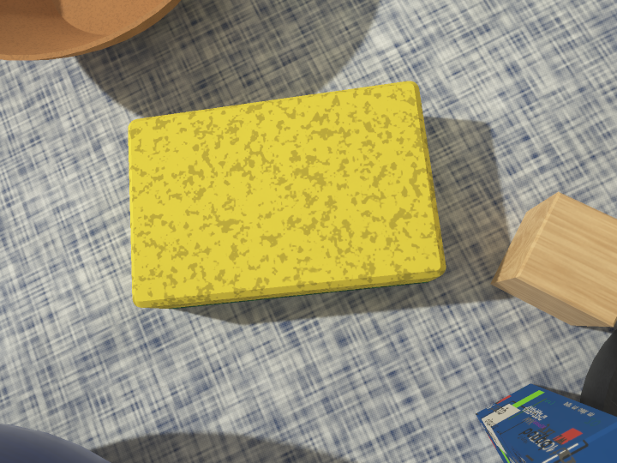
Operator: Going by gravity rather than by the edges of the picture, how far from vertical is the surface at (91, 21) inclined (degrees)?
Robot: 90°
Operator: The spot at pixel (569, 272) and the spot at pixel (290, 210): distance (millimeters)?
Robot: 89 mm
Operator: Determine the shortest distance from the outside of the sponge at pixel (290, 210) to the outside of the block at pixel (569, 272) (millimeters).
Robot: 21 mm
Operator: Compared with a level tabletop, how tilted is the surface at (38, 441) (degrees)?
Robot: 83°
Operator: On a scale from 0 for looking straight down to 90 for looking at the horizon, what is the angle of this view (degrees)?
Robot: 12°
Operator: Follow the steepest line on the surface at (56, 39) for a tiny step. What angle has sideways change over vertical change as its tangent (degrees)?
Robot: 42°
